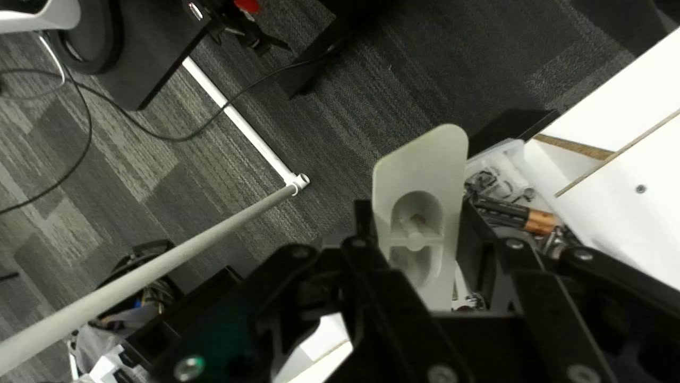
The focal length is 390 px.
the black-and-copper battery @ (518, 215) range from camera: 23.1 cm
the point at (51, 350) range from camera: 170.5 cm
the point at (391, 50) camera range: 109.8 cm
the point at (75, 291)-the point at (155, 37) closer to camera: The point at (155, 37)
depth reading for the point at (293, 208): 127.8 cm
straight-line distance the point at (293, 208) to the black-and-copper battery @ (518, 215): 108.1 cm
